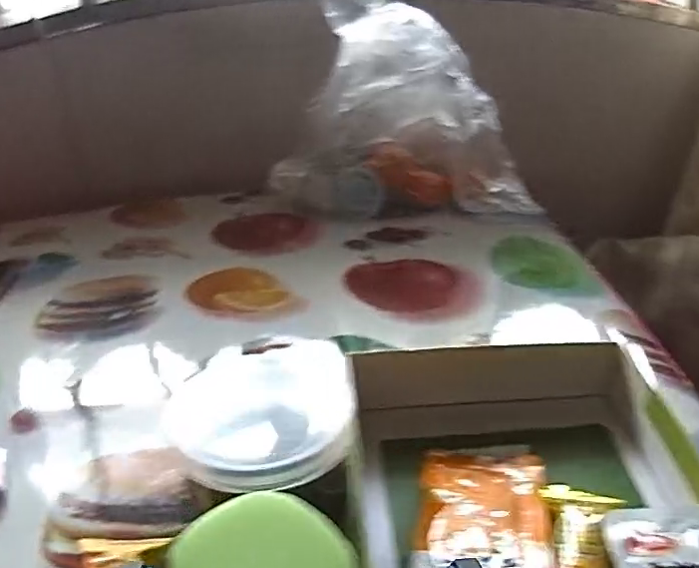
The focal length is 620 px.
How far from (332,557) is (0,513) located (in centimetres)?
18.8

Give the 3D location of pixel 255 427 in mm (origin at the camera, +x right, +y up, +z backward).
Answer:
(-33, -51, -213)

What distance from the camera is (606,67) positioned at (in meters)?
0.640

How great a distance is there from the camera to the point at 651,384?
0.880 feet

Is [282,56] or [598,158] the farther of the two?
[598,158]

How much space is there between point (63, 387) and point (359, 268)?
230 millimetres

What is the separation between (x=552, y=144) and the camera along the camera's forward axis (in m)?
0.673

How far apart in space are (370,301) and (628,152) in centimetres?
45.4

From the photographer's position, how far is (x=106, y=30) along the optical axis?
585mm

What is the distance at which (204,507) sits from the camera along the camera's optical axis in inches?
8.97

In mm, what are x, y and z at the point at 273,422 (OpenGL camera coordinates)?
(-27, -49, -215)

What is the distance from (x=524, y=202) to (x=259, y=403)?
34.2 centimetres

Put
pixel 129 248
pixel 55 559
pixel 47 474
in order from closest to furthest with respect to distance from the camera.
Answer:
pixel 55 559, pixel 47 474, pixel 129 248

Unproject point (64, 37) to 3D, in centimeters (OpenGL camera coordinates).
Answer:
(-29.6, 28.3, -58.1)

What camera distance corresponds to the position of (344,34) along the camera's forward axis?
1.626 ft

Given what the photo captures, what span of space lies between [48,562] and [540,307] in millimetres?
332

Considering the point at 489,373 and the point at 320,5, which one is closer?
the point at 489,373

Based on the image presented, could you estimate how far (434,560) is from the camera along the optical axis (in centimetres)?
19.8

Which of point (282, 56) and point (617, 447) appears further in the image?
point (282, 56)

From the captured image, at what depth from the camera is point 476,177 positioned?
490mm

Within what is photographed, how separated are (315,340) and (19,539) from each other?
20.6cm

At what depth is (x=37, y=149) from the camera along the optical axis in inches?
24.34

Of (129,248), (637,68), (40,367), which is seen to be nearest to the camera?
(40,367)
